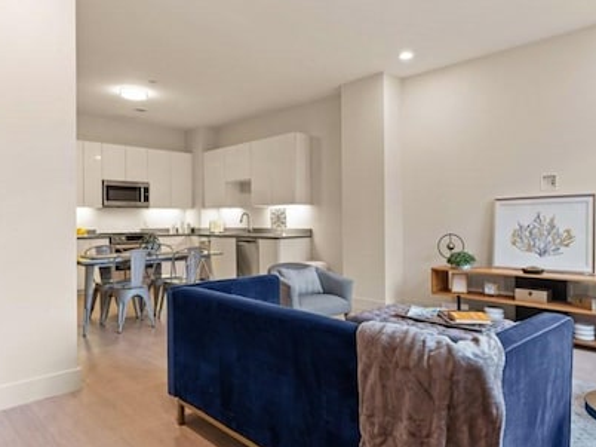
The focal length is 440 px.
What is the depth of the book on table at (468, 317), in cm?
268.7
